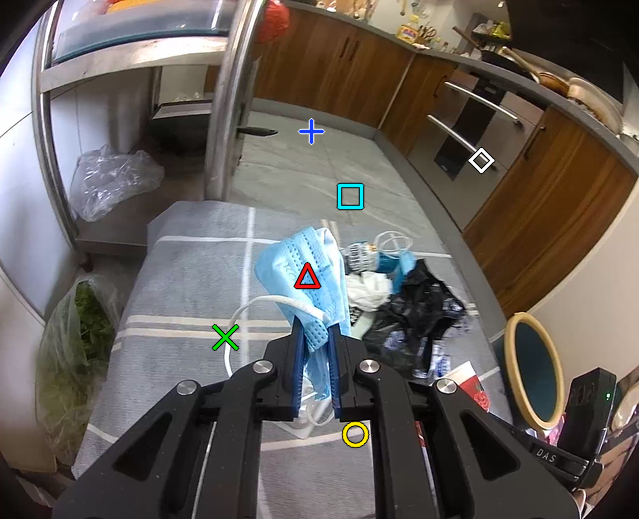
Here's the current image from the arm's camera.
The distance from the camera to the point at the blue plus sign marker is 1.335 metres.
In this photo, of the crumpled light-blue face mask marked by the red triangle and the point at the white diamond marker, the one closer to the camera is the crumpled light-blue face mask marked by the red triangle.
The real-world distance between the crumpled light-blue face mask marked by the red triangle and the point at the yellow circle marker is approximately 0.184 metres.
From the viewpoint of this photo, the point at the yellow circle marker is 0.194 metres away.
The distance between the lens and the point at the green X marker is 0.224 metres.
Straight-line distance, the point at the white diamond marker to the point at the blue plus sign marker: 0.997 metres.
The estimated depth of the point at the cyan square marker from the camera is 0.942 metres.
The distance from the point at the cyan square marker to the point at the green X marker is 0.822 metres.
